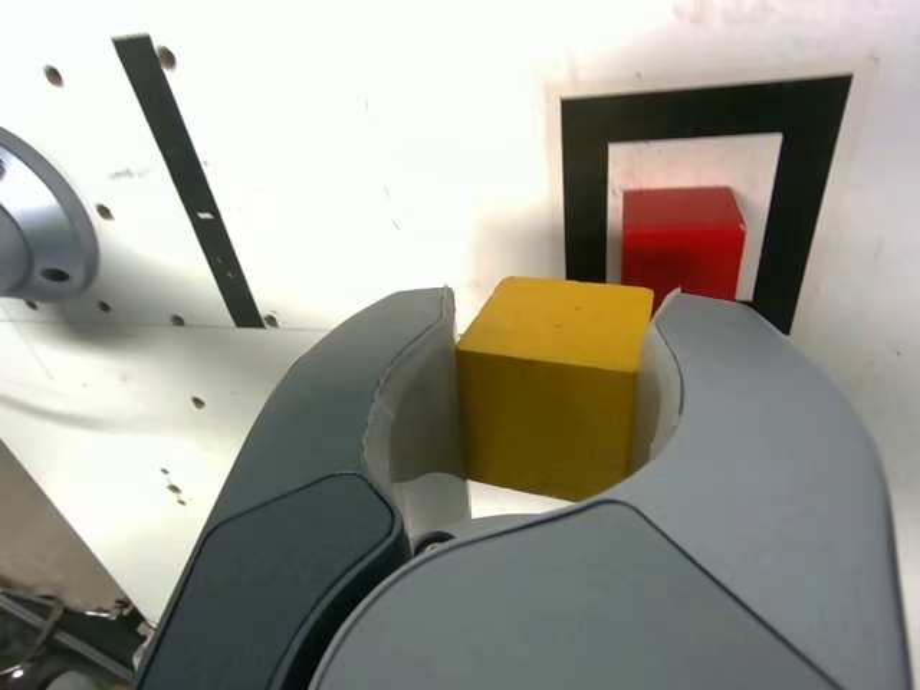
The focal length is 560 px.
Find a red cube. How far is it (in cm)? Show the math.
Position in the image: (682, 233)
Edges: (623, 250), (744, 245)
Size in the image = sqrt((744 - 623)**2 + (250 - 245)**2) = 121 px
Real size ~ 3.9 cm
Distance from the camera = focal length * real size / size in the image = 560 * 3.9 / 121 = 18.0 cm
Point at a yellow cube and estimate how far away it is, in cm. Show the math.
Position in the image: (567, 423)
Edges: (458, 371), (634, 398)
Size in the image = sqrt((634 - 458)**2 + (398 - 371)**2) = 178 px
Real size ~ 3.4 cm
Distance from the camera = focal length * real size / size in the image = 560 * 3.4 / 178 = 10.7 cm
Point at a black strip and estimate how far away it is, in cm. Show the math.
Position in the image: (138, 58)
Edges: (130, 36), (246, 327)
Size in the image = sqrt((246 - 130)**2 + (327 - 36)**2) = 313 px
Real size ~ 14.8 cm
Distance from the camera = focal length * real size / size in the image = 560 * 14.8 / 313 = 26.5 cm
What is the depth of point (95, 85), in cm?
25.6
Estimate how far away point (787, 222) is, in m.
0.219
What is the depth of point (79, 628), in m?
1.585
